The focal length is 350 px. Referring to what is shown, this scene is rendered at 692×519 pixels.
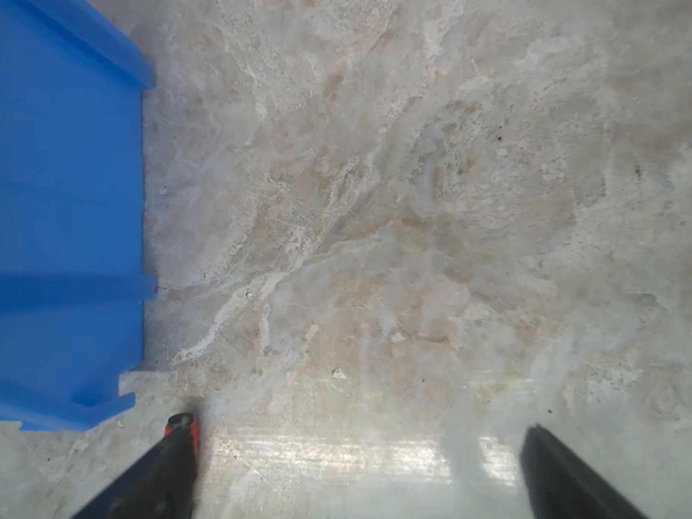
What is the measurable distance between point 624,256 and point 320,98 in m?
0.203

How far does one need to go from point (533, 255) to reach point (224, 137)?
209mm

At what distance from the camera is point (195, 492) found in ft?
0.770

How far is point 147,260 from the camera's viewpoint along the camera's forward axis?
0.242m

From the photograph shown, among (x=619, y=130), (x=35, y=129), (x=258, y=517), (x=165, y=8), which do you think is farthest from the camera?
(x=165, y=8)

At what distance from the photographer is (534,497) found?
8.9cm

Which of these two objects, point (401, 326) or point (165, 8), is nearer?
point (401, 326)

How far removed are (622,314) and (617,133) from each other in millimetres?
98

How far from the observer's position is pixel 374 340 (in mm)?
215

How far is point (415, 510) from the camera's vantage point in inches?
8.24

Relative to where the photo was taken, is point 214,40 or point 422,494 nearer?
point 422,494

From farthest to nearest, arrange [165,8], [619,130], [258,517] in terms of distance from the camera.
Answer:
1. [165,8]
2. [258,517]
3. [619,130]

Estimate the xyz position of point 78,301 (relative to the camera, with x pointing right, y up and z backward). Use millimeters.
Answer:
(-138, -20, -187)

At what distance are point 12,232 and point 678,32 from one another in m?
0.352

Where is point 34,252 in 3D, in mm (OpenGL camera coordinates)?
(-141, 3, -165)

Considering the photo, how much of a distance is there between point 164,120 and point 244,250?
0.342ft

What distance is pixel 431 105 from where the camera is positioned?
21.1 cm

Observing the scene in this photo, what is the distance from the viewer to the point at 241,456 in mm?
229

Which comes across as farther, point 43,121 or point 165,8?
point 165,8

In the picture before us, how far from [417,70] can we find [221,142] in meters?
0.136

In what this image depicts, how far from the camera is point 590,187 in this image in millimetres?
193

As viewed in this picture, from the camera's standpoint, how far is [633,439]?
0.618ft

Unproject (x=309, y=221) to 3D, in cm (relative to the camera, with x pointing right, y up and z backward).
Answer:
(-2.3, 2.3, -22.3)
